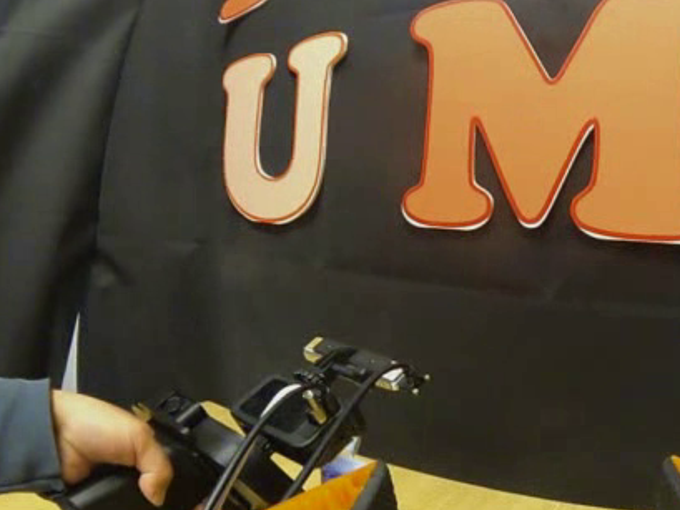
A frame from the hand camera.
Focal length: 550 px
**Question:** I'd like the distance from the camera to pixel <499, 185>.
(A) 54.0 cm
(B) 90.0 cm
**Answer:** A

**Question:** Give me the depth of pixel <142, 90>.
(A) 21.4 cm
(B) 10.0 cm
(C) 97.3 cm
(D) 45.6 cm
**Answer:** C

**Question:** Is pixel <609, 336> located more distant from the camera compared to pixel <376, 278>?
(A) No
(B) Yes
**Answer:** A

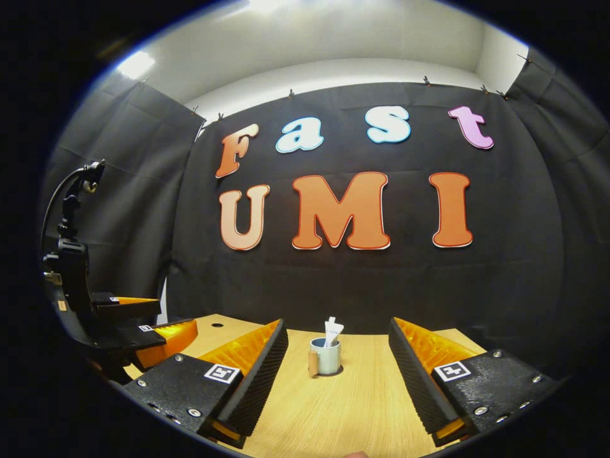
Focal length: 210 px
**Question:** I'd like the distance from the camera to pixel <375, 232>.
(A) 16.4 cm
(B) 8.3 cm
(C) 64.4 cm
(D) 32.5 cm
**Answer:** C

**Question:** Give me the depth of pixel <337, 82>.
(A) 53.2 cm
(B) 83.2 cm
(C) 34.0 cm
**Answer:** B

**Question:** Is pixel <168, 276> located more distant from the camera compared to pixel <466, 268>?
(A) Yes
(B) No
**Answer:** A

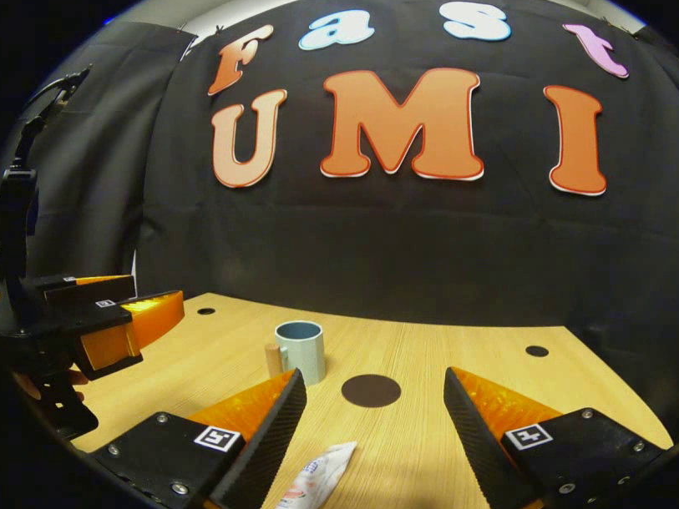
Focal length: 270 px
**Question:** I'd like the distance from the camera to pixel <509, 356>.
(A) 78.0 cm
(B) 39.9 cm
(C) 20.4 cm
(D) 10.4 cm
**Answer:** B

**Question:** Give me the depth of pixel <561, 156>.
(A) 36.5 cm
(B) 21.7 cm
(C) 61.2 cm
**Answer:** A

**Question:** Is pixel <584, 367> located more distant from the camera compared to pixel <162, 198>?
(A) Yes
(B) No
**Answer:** B

